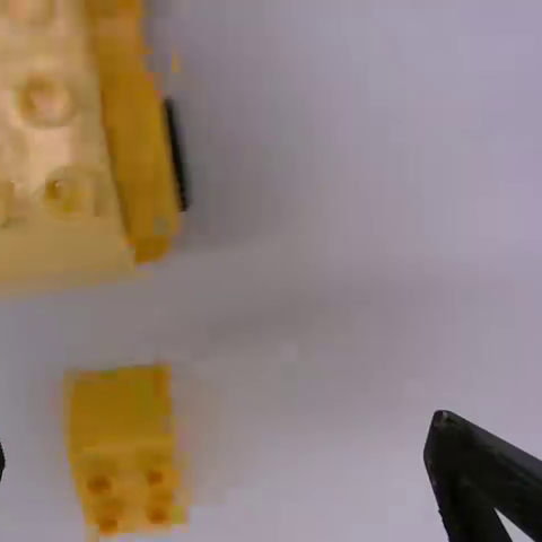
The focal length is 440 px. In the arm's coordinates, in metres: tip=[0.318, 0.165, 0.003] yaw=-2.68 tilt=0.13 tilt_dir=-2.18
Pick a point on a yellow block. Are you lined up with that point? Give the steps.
Yellow block: pixel (121, 452)
Spot straight below the gripper: (197, 343)
Error right in the picture ≈ -0.022 m
Error up in the picture ≈ -0.018 m
Picture right, in the arm's axes = (cos(yaw), sin(yaw)) = (cos(-2.68), sin(-2.68)) = (-0.895, -0.445)
Picture up, in the arm's axes = (-sin(yaw), cos(yaw)) = (0.445, -0.895)
Move = error right × picture right + error up × picture up = -0.022 × (-0.895, -0.445) + (-0.018) × (0.445, -0.895) = (0.012, 0.026) m
Goal = tip + move = (0.318, 0.165) + (0.012, 0.026) = (0.330, 0.191) m
Length of the move = √(0.012² + 0.026²) = 0.029 m
Lined up (within 0.02 m)? 0.029 ≥ 0.02, so no
